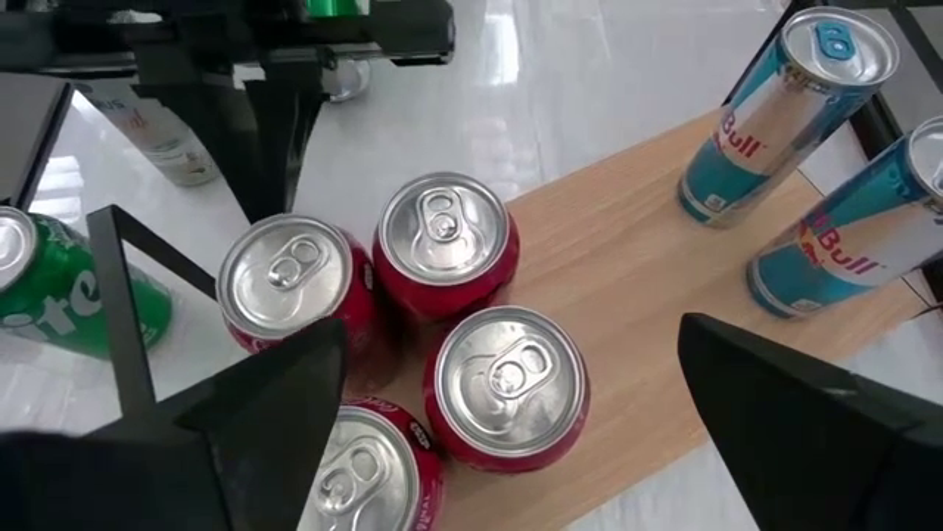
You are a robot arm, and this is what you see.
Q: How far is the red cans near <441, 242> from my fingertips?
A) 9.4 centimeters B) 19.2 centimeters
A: A
